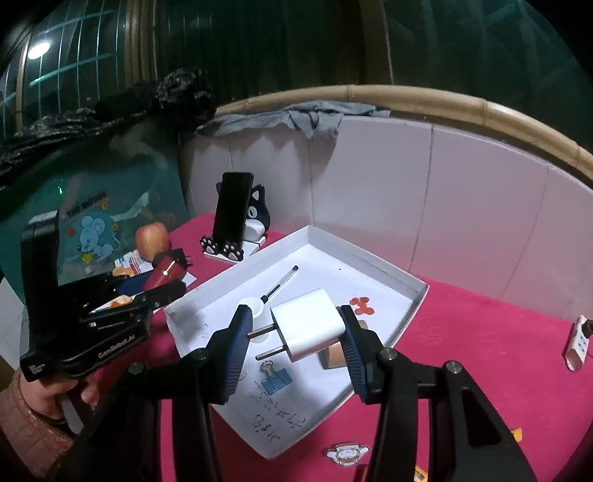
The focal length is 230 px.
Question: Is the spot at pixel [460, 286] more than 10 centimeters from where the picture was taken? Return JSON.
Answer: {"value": true}

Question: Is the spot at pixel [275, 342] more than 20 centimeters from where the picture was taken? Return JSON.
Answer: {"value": true}

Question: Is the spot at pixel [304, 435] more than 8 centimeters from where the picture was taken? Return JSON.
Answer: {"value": true}

